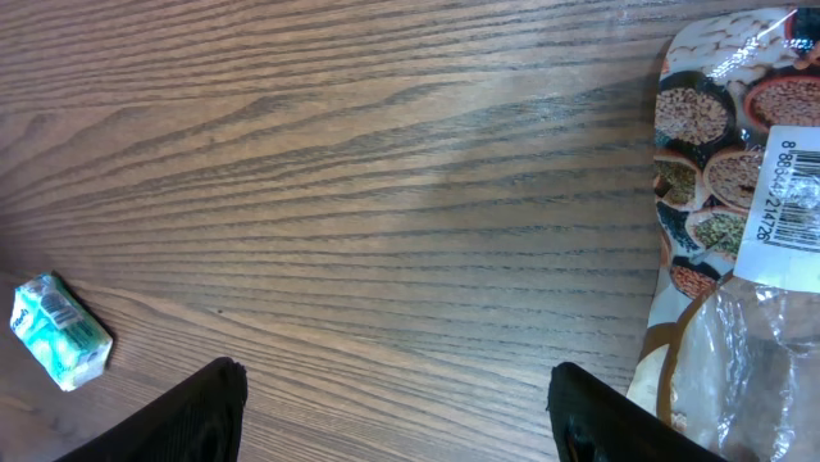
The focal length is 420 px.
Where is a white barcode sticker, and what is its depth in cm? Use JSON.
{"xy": [795, 193], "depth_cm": 9.7}
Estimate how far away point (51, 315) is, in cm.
29.8
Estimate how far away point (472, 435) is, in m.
0.202
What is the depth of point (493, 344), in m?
0.180
